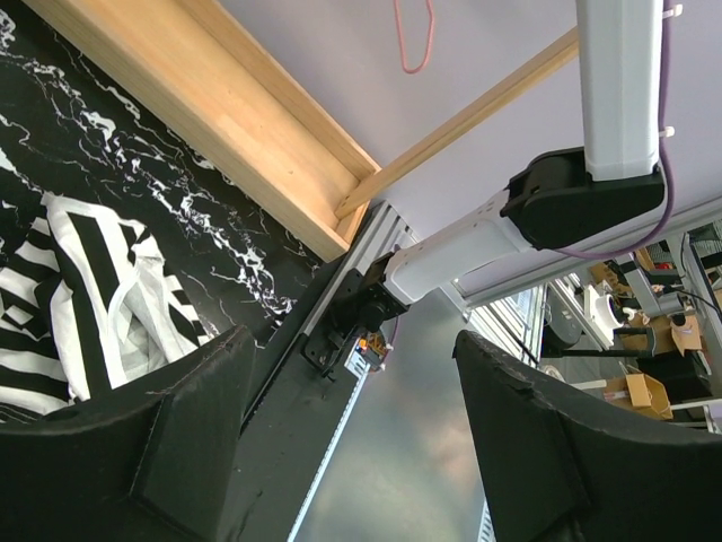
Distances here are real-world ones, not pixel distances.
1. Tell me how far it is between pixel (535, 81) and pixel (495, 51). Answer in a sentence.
I'd say 7.2 in.
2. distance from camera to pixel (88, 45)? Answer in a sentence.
Pixel (88, 45) sits about 22.3 in away.
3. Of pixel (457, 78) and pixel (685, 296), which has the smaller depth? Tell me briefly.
Pixel (457, 78).
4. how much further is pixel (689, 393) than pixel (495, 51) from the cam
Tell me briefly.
Close to 116.0 in.
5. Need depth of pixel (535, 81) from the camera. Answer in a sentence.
The depth is 21.2 in.
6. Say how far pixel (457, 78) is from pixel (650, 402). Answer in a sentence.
The distance is about 140.3 in.
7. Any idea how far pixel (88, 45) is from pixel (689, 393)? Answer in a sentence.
I'd say 178.6 in.
